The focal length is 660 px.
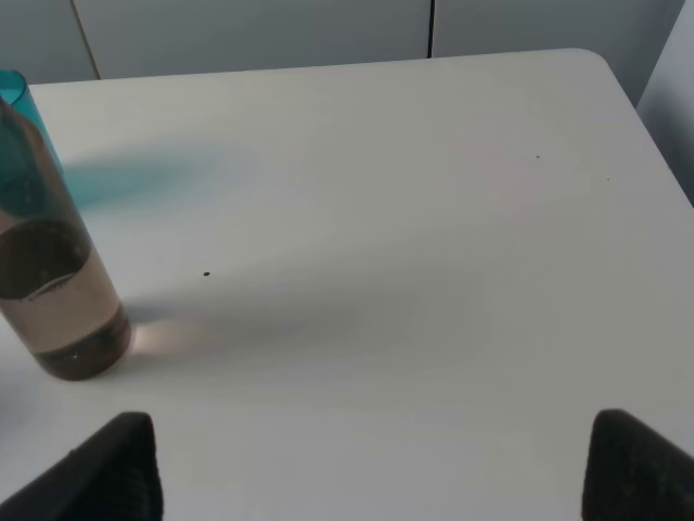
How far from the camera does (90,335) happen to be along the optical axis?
1.344ft

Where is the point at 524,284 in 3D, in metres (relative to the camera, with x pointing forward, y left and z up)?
(0.477, -0.126, -0.016)

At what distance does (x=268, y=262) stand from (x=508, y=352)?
0.185m

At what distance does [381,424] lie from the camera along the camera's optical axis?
40.5cm

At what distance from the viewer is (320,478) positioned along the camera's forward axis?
384 mm

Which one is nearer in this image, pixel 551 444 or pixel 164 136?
pixel 551 444

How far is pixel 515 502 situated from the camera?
37.3 cm

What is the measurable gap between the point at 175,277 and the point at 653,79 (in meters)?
0.612

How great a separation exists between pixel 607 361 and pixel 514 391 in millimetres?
67

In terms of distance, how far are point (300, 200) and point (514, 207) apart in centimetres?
17.2

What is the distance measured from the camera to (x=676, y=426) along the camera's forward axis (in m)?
0.401

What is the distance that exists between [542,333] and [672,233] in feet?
0.481

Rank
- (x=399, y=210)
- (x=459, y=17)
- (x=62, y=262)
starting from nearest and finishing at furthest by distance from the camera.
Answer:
(x=62, y=262), (x=399, y=210), (x=459, y=17)

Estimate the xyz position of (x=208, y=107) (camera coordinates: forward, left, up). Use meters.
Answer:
(0.624, 0.132, 0.145)

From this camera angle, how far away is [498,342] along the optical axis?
0.443 meters

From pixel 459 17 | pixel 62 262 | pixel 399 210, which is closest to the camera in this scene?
pixel 62 262

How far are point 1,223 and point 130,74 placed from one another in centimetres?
52.6

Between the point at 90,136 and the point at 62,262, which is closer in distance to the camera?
the point at 62,262

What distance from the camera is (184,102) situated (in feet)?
2.065

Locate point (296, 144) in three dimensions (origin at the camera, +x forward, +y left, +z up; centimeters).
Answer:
(58.9, 4.7, 10.4)

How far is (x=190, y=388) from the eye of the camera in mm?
424

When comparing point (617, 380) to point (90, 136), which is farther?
point (90, 136)

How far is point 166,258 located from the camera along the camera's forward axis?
49.8 cm
